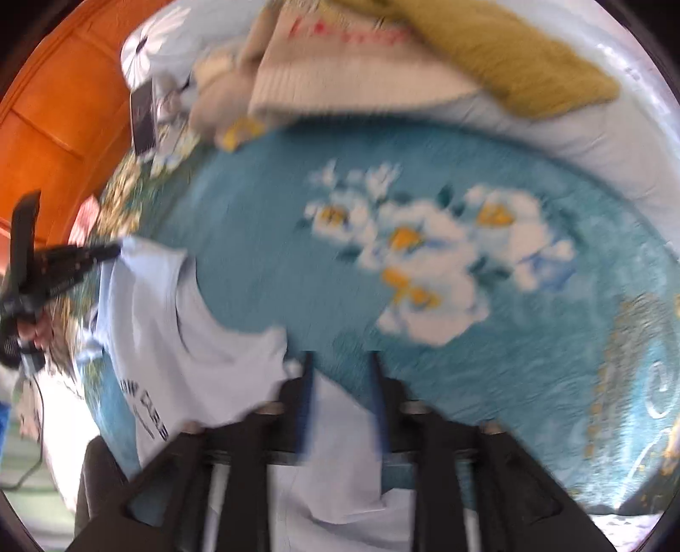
1. Along the viewing direction, how far away is the spot at [405, 189] in m?
It's 0.146 meters away.
2. Along the viewing direction, how far away is the spot at [330, 126] in m?
It's 0.181 meters away.
3. Along the viewing direction, how far away is the spot at [529, 181] in m?
It's 0.121 meters away.
